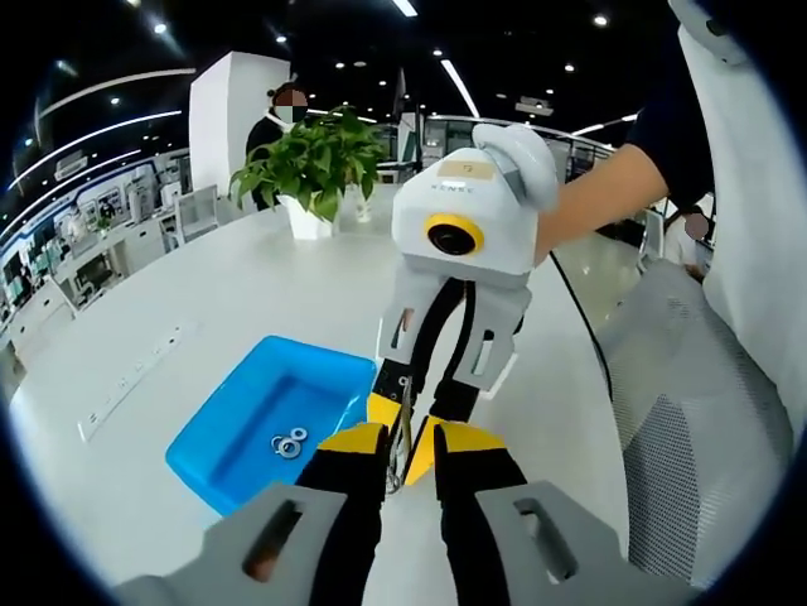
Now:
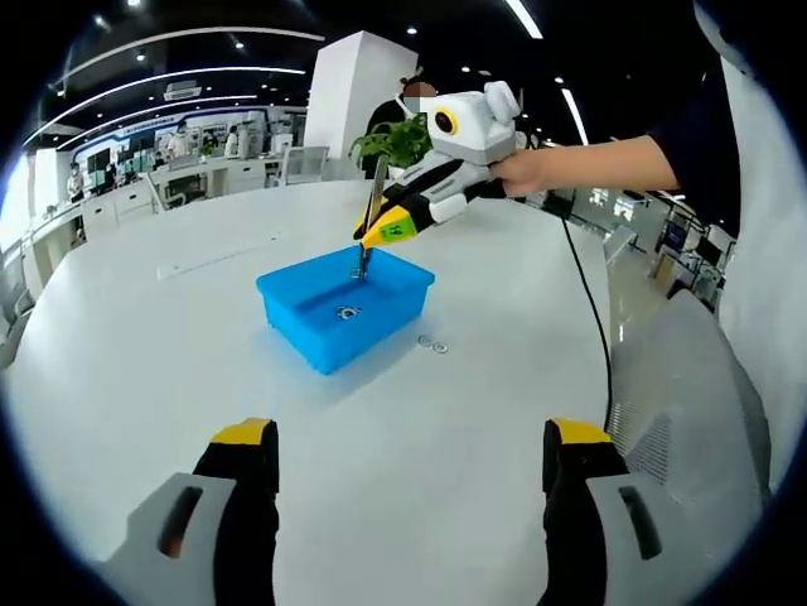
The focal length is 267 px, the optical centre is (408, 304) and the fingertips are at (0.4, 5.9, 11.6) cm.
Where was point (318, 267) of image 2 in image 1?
[233, 388]
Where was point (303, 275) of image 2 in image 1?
[217, 413]
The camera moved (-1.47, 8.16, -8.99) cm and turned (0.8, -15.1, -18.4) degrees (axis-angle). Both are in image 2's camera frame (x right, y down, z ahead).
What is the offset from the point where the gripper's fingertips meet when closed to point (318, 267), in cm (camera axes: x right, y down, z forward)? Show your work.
In image 1: (233, 388)
Lens distortion: too large to triangulate
Depth by eye ≈ 30.4 cm
Right of the camera ≈ -10.8 cm
Down from the camera ≈ -4.5 cm
Offset = (right, down, depth) − fingertips = (-10.8, -4.5, 30.4) − (0.4, 5.9, 11.6) = (-11.2, -10.4, 18.8) cm
Between the fingers? no
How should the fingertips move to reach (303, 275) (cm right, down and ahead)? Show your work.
In image 1: (217, 413)
Lens distortion: too large to triangulate
Depth by eye ≈ 29.0 cm
Right of the camera ≈ -12.2 cm
Down from the camera ≈ -3.3 cm
Offset = (right, down, depth) − fingertips = (-12.2, -3.3, 29.0) − (0.4, 5.9, 11.6) = (-12.6, -9.2, 17.4) cm
Between the fingers? no
